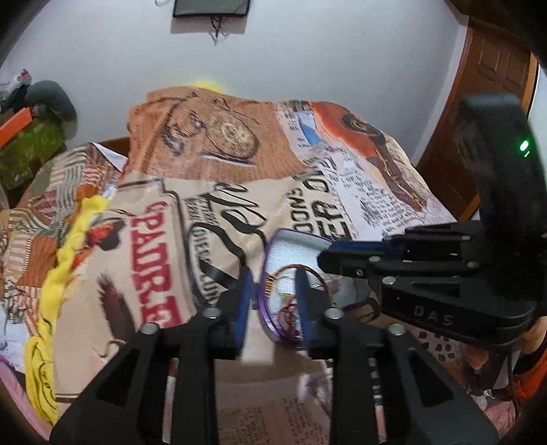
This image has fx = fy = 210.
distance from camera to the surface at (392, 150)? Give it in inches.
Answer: 21.8 inches
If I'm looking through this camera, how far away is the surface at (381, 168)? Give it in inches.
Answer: 18.7 inches
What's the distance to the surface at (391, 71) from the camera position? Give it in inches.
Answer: 43.7 inches
